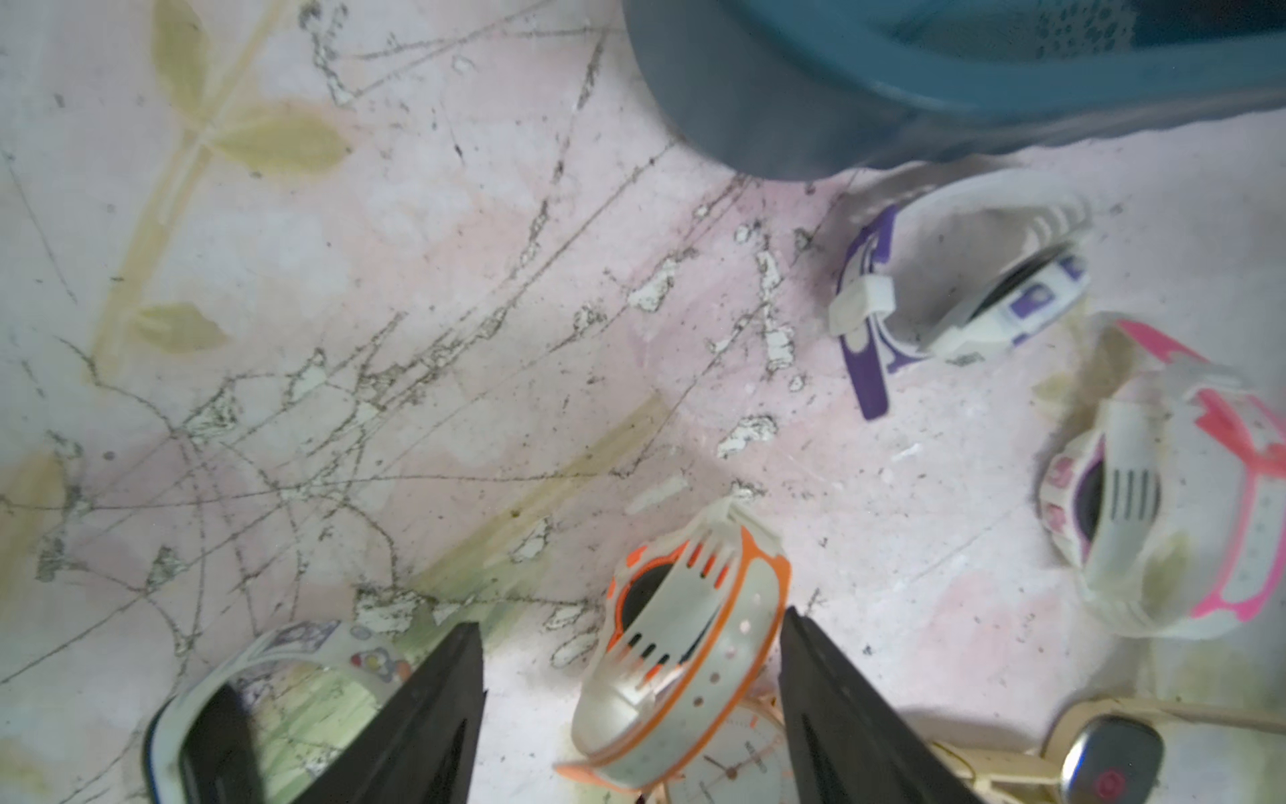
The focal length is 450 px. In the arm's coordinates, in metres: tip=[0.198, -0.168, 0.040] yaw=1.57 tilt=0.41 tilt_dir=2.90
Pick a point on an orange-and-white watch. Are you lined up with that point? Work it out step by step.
Orange-and-white watch: pixel (688, 627)
Where the gripper would land: (626, 605)
Error right in the picture: about 0.012 m
Error up in the picture: about 0.002 m
Picture right, in the arm's axes = (cos(yaw), sin(yaw)) = (cos(1.57), sin(1.57)) = (0.001, 1.000)
Picture up, in the arm's axes = (-sin(yaw), cos(yaw)) = (-1.000, 0.001)
Move = error right * picture right + error up * picture up = 0.012 * (0.001, 1.000) + 0.002 * (-1.000, 0.001) = (-0.002, 0.012) m
Target = tip + move = (0.198, -0.168) + (-0.002, 0.012) = (0.196, -0.156) m
Length of the move = sqrt((-0.002)^2 + 0.012^2) = 0.012 m
Lined up (within 0.02 m)? 0.012 < 0.02, so yes
